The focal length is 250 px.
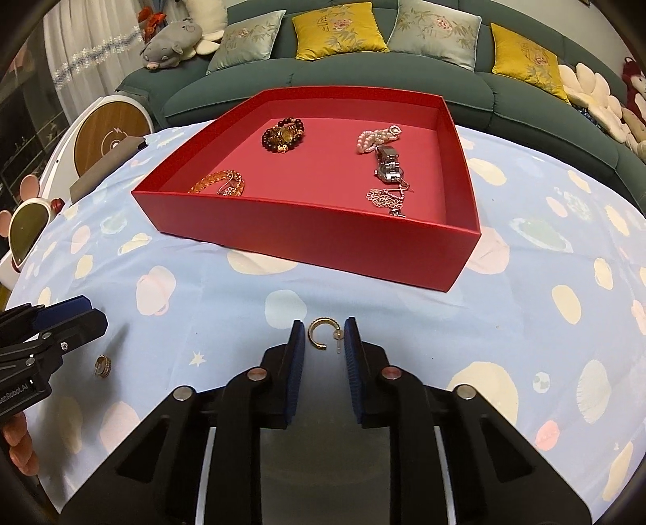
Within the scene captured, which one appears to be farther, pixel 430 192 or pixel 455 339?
pixel 430 192

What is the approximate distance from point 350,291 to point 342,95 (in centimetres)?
26.1

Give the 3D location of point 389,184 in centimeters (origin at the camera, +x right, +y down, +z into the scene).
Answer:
(5.5, -6.5, 19.7)

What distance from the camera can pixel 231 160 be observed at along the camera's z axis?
252mm

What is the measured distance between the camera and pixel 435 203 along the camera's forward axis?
177 millimetres

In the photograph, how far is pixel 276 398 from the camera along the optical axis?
0.07 m

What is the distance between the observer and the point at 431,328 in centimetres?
12.2

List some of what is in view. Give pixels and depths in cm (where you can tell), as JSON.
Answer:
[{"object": "green sofa", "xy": [363, 68], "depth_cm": 64.7}, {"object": "shallow red cardboard tray", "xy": [323, 226], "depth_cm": 12.1}, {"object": "post", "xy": [338, 342], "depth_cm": 12.4}, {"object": "dark bead bracelet", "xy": [282, 135]}, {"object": "amber bangle", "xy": [221, 184]}, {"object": "silver watch", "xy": [388, 163], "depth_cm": 19.1}]

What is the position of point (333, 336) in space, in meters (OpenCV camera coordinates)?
(0.005, 0.039, 0.126)

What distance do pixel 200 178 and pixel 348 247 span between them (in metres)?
0.19

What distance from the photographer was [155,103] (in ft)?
2.80

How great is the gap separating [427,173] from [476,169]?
0.06 m

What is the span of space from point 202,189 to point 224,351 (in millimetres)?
170

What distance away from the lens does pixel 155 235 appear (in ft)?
0.63

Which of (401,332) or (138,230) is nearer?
(401,332)

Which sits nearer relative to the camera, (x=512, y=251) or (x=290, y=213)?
(x=290, y=213)

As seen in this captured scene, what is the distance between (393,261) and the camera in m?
0.12

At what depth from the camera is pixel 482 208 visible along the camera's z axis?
0.17 m
